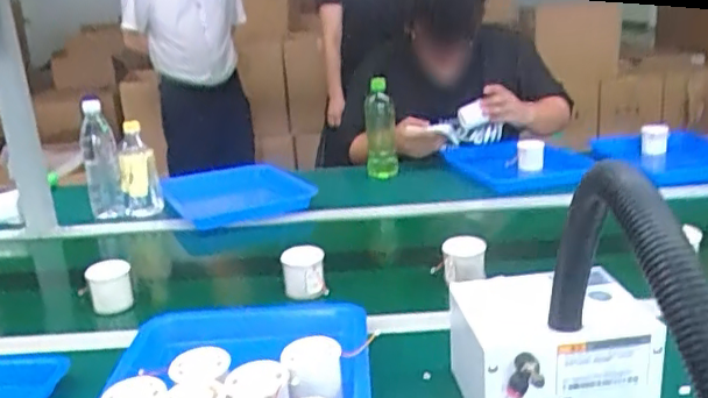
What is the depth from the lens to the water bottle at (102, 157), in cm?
135.3
